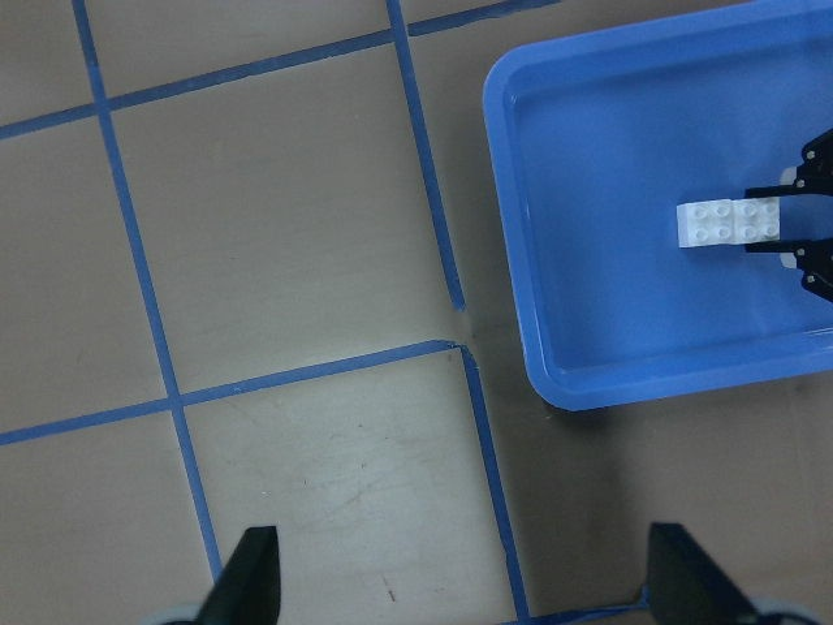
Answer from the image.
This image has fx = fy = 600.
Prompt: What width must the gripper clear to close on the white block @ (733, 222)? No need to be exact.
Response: 3cm.

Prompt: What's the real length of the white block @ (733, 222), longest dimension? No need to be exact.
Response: 7cm.

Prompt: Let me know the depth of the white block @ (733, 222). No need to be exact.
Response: 44cm.

